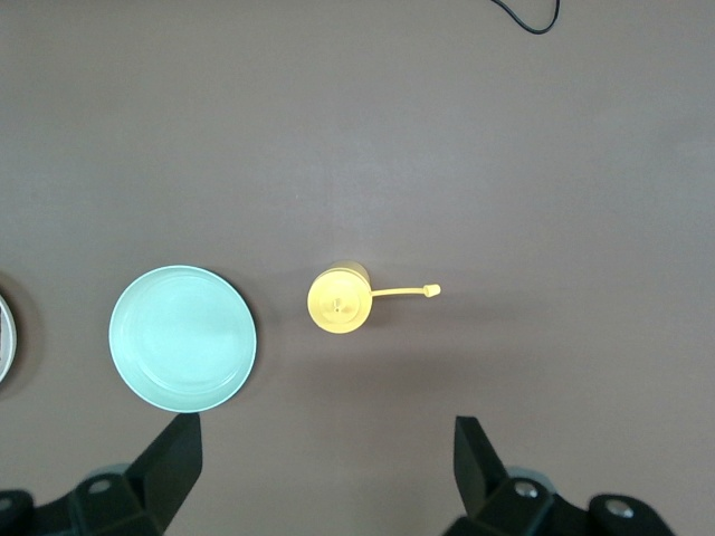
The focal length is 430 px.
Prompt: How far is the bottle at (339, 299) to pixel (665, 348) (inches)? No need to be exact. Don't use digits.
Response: Eighteen inches

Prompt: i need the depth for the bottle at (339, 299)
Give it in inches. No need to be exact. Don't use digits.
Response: Sixteen inches

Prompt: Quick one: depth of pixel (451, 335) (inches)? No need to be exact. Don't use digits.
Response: Twenty-three inches

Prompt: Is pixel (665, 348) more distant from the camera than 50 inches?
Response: No

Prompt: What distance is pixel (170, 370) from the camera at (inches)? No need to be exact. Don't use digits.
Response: Twenty-three inches

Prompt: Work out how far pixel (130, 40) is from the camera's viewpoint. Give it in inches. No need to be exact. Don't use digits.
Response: Twenty-two inches

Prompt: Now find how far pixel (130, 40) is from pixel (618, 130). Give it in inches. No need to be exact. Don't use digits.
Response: Twenty-five inches

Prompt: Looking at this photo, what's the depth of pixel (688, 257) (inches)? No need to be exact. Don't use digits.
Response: Twenty-two inches

